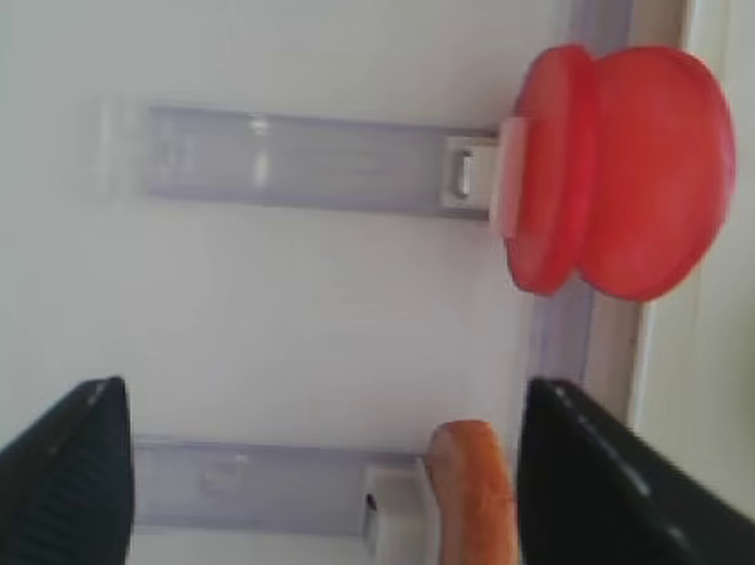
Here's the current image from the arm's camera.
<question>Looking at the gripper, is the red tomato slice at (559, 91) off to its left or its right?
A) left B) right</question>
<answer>B</answer>
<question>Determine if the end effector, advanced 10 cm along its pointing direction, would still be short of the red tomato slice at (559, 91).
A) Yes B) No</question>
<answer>A</answer>
